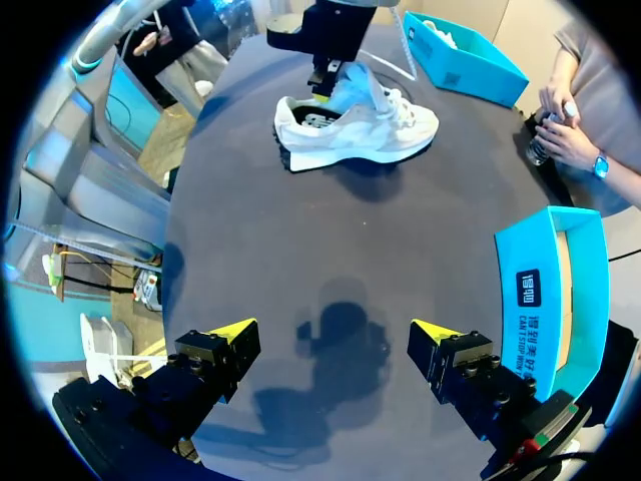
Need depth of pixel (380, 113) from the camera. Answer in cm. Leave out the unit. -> 25.2
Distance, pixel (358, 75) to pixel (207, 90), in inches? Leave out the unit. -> 77.0
